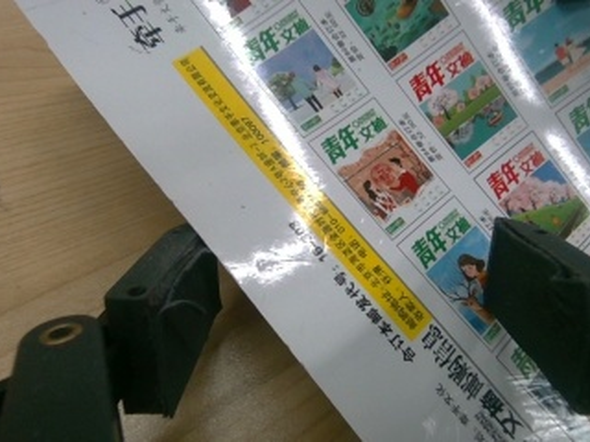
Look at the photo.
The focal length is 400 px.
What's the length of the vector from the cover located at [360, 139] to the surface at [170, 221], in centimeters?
6.7cm

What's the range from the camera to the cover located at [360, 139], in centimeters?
10.2cm

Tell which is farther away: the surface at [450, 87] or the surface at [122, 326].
the surface at [450, 87]

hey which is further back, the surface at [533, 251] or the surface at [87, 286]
the surface at [87, 286]

